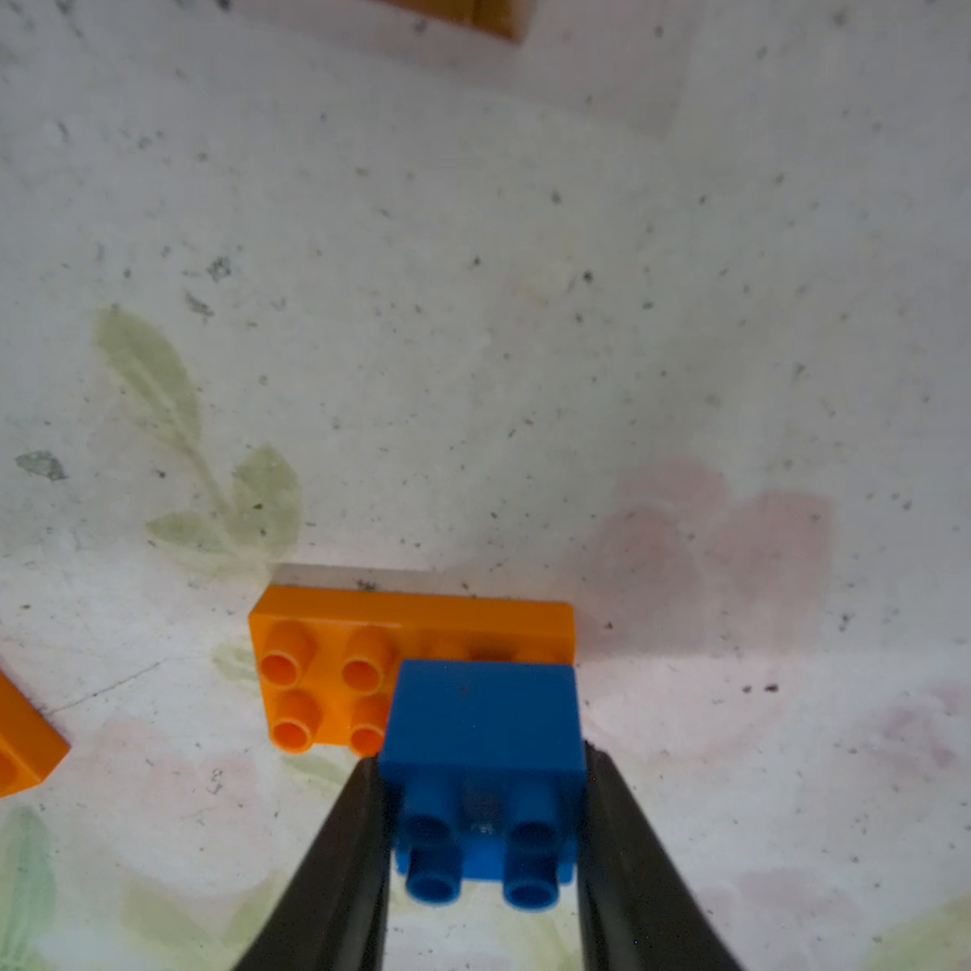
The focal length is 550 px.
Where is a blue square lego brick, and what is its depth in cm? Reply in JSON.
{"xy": [485, 753], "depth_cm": 8.5}
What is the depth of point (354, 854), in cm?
7.2
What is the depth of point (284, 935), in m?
0.060
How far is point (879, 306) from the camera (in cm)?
8.4
